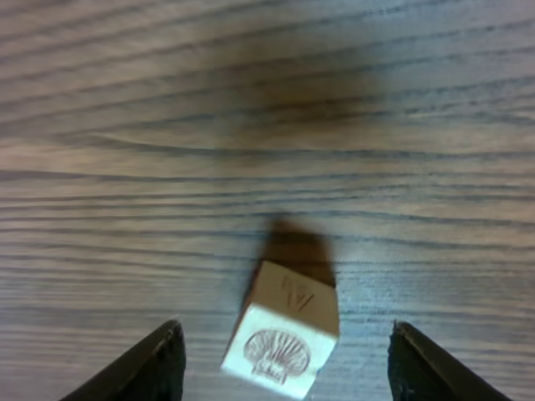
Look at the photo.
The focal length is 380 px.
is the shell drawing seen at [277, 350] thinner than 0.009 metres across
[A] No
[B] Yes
A
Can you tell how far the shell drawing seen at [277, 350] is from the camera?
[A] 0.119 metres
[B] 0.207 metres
A
